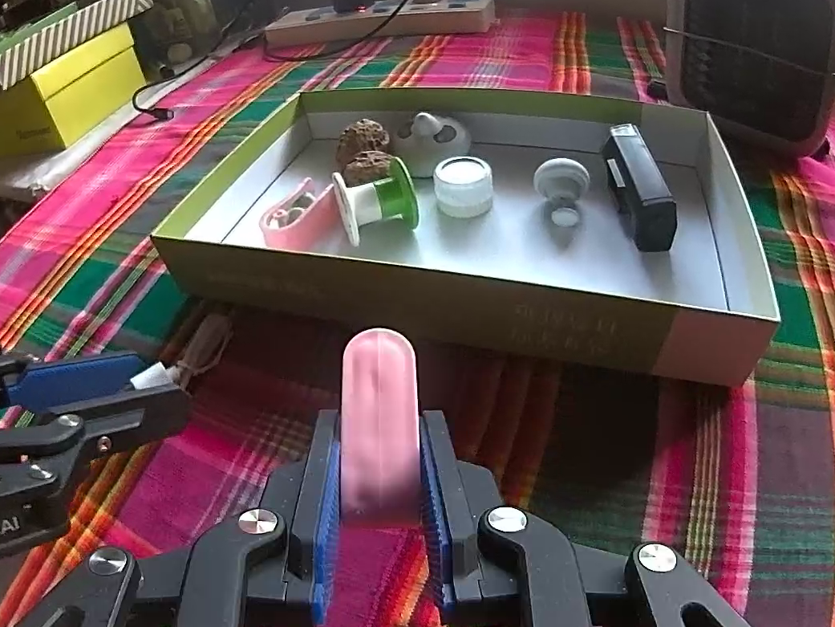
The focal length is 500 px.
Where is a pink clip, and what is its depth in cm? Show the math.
Pixel: (378, 406)
Edge pixels: (341, 425), (418, 423)
Span in the image = √((418 − 341)² + (425 − 423)²) = 77 px
True span ≈ 1.7 cm
Depth = focal length × true span ÷ span in the image = 500 × 1.7 ÷ 77 = 11.0 cm
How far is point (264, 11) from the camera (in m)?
0.62
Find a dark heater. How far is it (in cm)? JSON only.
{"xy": [755, 37], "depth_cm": 18.3}
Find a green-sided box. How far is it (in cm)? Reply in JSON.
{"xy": [459, 318], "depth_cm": 16.3}
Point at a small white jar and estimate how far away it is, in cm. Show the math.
Pixel: (463, 187)
Edge pixels: (434, 190), (492, 185)
Span in the image = √((492 − 434)² + (190 − 185)²) = 58 px
True span ≈ 2.7 cm
Depth = focal length × true span ÷ span in the image = 500 × 2.7 ÷ 58 = 23.3 cm
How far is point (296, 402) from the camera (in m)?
0.17
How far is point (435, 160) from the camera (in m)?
0.24
